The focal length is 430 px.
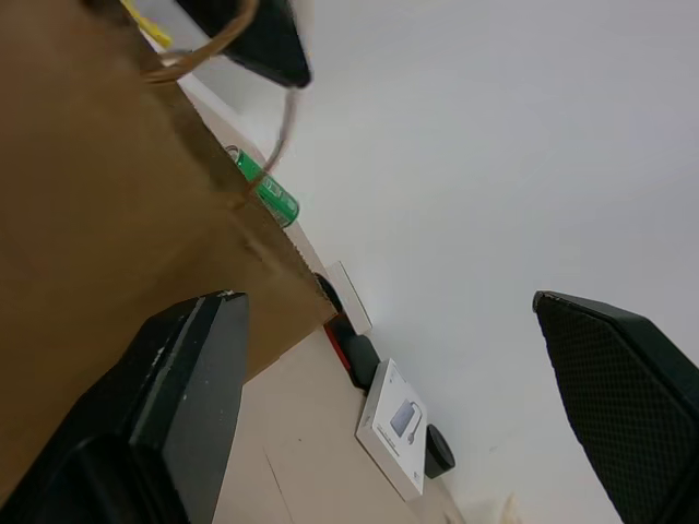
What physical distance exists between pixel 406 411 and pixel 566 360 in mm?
535

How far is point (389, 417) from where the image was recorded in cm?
53.3

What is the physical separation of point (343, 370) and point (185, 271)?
51.4 centimetres

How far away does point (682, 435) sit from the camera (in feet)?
0.198

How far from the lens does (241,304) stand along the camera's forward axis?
3.60 inches

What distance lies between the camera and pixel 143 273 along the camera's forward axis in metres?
0.097

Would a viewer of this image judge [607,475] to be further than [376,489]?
No

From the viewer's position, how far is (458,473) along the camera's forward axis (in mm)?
650

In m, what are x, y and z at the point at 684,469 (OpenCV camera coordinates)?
(0.048, 0.030, 0.061)

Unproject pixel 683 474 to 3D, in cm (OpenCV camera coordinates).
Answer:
(4.8, 3.0, 6.1)

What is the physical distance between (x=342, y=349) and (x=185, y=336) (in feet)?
1.815

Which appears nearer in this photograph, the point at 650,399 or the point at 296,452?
the point at 650,399

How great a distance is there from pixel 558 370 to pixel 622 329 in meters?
0.025

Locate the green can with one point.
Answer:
(269, 191)

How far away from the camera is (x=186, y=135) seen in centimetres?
10.5

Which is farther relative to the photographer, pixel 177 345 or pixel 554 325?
pixel 554 325

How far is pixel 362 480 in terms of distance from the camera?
0.433 metres

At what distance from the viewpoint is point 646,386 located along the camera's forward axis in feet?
0.218
